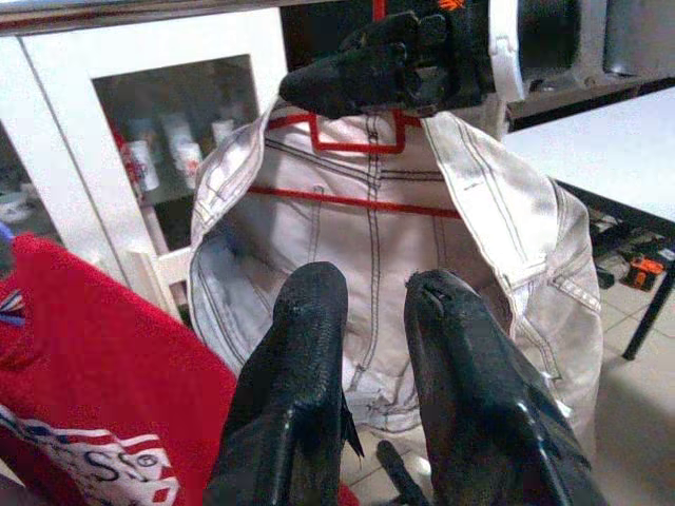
Operator: Tell me the distance from the viewpoint to the denim garment located at (370, 254). Give it in centimeters. A rough figure will do. Number only.
Robot: 36
Operator: How far is the surface at (81, 453) to the denim garment located at (370, 254) in centimeters? A rough figure will do. Number only.
Robot: 26
Operator: If I drew a straight line from the surface at (63, 439) to the surface at (324, 216), how long would it be in centimeters? A rough figure will do. Number only.
Robot: 25
Operator: Distance from camera to the surface at (63, 439): does it exceed 60 cm?
Robot: No.
